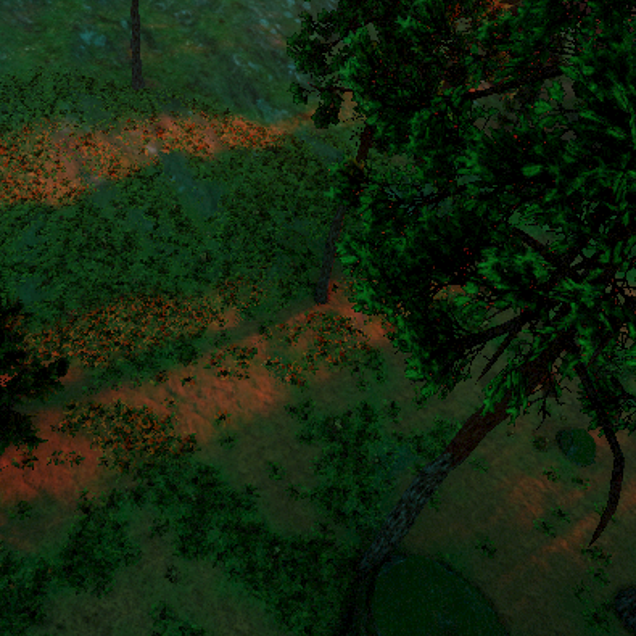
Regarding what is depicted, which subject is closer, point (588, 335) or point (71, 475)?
point (588, 335)

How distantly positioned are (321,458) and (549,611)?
31.6ft

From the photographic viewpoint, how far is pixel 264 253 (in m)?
29.7

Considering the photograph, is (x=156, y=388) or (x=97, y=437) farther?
(x=156, y=388)

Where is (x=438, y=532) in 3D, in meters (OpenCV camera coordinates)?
(4.63, 8.38, 21.64)

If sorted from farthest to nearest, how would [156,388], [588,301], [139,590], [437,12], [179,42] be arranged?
[179,42] > [156,388] > [139,590] > [437,12] > [588,301]

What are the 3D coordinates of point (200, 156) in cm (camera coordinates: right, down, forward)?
(-788, -1073, 3287)

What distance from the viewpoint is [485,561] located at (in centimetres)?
2117

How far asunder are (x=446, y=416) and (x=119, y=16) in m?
38.1

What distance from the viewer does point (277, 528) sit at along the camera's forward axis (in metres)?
20.2

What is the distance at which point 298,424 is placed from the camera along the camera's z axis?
76.9 feet

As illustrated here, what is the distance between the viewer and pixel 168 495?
65.6ft

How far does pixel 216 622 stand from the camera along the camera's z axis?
57.3 ft

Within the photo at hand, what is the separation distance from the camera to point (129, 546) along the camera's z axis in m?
18.2

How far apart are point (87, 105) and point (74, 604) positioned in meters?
28.9

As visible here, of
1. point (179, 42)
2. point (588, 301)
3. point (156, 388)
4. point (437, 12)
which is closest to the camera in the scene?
point (588, 301)

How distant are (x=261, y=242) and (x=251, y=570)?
695 inches

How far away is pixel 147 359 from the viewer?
24.2 meters

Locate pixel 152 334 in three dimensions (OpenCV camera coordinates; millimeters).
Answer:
(-8365, 751, 25150)

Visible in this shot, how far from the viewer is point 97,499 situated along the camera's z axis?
19.0m

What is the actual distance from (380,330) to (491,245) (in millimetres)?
21195

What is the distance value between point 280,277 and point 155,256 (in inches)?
286

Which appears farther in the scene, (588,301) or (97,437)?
(97,437)
